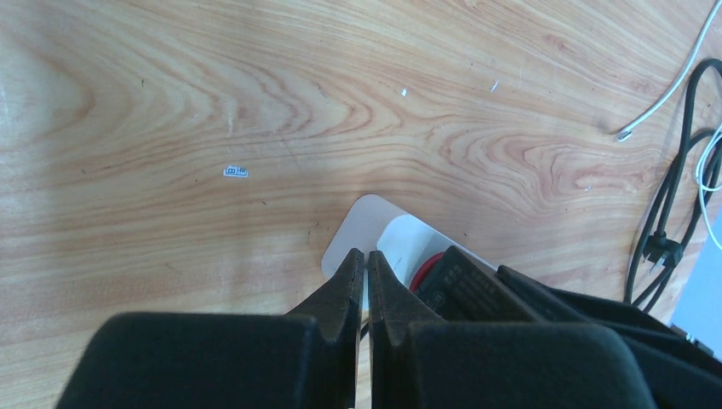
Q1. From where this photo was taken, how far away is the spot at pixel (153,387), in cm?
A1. 3.0 cm

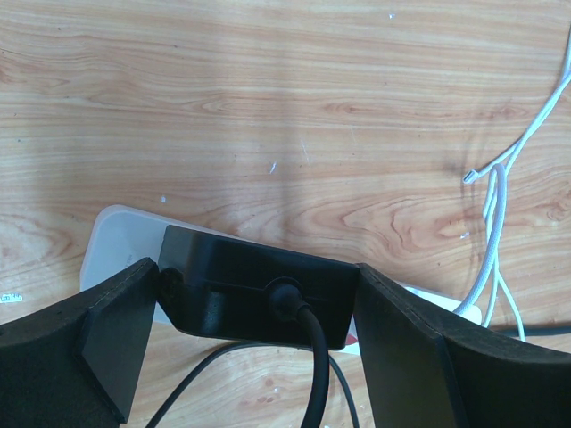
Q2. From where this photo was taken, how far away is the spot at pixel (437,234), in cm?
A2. 28.3 cm

